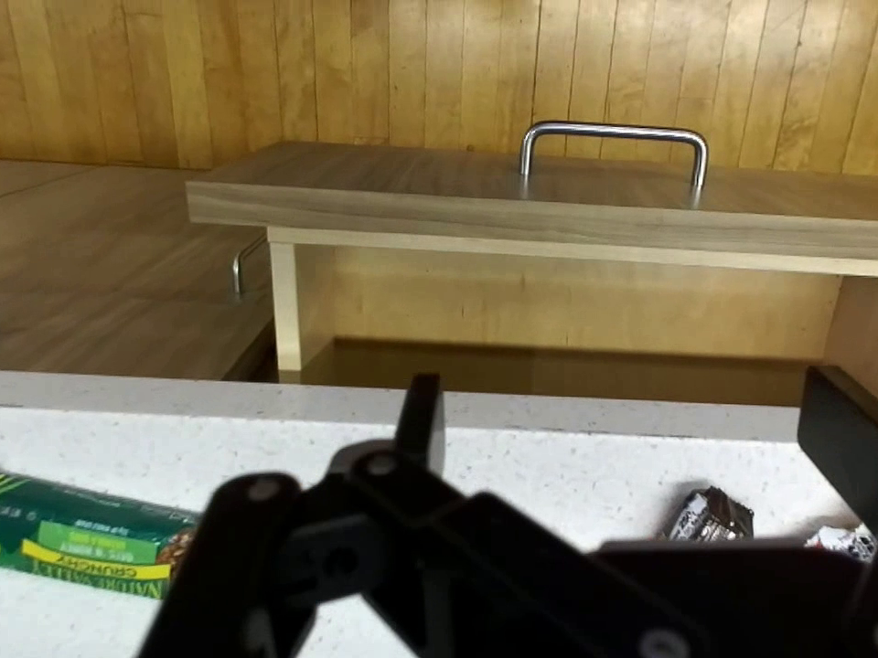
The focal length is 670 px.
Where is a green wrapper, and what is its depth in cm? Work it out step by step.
Position in the image: (79, 534)
Edge pixels: (65, 581), (81, 489)
Apparent span = √((81 - 65)² + (581 - 489)²) = 93 px
True span ≈ 4.3 cm
Distance = focal length × true span / apparent span = 670 × 4.3 / 93 = 31.0 cm
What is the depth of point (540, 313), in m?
0.46
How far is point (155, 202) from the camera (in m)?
0.82
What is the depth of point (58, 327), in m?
0.44
